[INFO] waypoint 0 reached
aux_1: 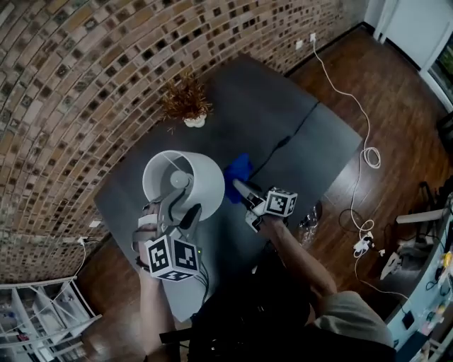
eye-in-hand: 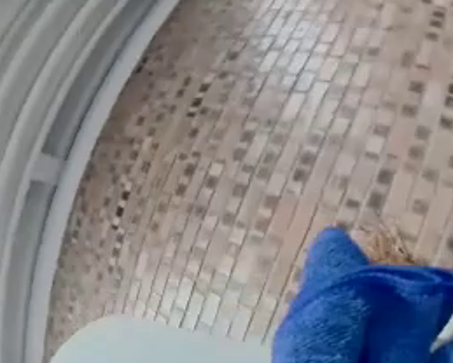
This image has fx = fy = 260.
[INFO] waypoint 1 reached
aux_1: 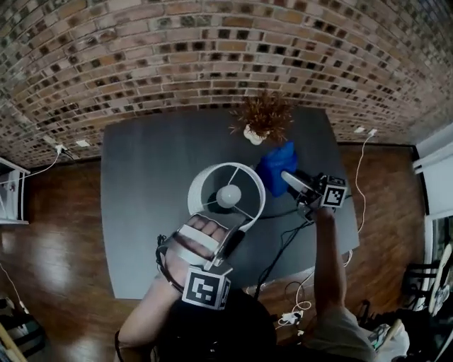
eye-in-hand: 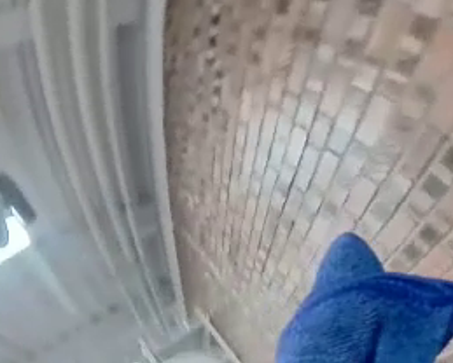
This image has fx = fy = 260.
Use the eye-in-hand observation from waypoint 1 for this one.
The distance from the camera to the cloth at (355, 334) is 0.077 meters.
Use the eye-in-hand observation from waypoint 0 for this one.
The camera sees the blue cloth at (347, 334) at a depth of 0.080 meters.
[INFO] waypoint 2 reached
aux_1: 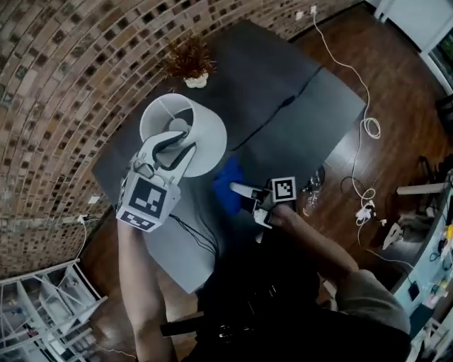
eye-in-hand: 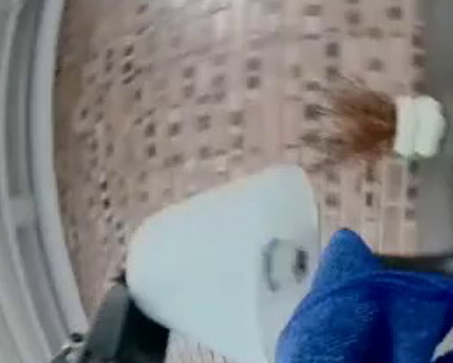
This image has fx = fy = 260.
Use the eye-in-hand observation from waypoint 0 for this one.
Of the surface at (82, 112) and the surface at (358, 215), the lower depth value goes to the surface at (358, 215).
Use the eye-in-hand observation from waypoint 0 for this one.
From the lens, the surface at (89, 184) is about 1.387 meters away.
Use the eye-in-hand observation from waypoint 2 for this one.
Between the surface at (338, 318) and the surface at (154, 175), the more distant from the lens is the surface at (154, 175).
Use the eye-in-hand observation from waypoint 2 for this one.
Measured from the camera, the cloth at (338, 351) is 0.073 meters away.
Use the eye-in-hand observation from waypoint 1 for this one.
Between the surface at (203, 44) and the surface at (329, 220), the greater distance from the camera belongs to the surface at (203, 44).
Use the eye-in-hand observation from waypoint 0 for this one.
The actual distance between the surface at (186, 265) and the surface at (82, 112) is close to 1.518 meters.
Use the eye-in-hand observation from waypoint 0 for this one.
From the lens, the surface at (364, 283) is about 0.089 meters away.
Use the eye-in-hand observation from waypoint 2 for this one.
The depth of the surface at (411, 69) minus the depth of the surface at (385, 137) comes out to 0.208 meters.
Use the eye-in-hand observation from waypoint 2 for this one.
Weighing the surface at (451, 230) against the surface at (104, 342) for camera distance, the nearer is the surface at (104, 342).
